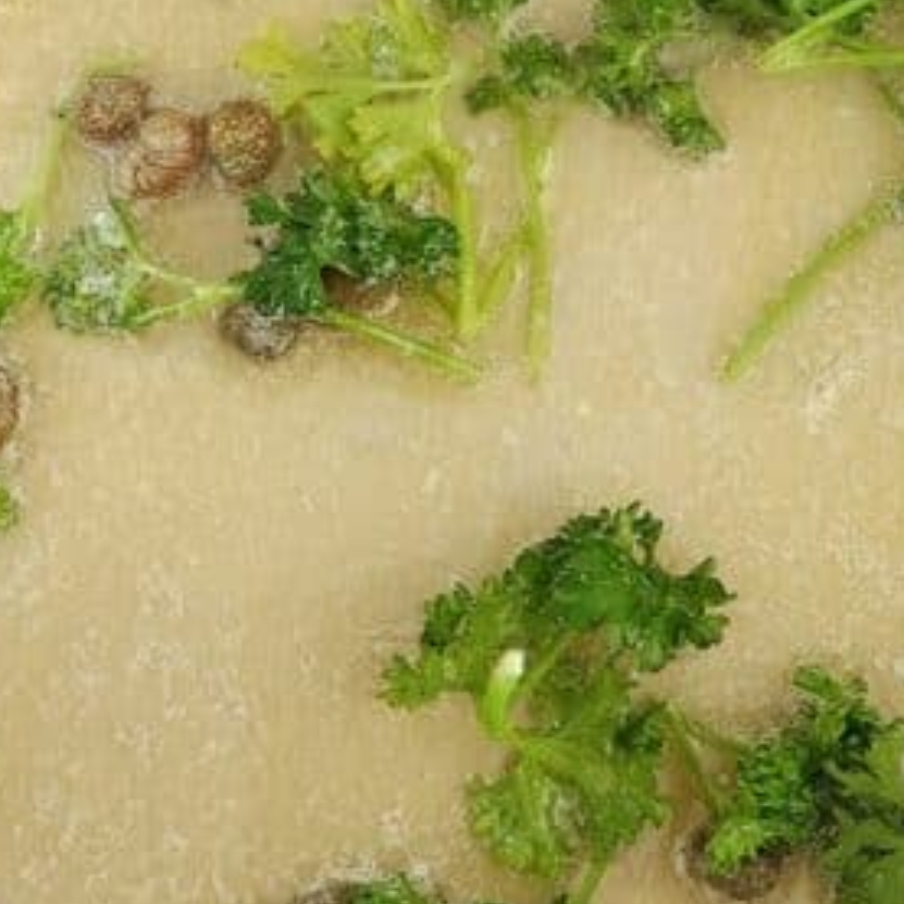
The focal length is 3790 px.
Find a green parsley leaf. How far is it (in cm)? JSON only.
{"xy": [562, 615], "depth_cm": 53.6}
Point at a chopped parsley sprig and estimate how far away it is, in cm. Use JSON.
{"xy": [667, 765], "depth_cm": 54.9}
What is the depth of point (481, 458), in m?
0.563
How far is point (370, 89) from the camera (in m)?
0.556
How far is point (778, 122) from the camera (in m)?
0.573
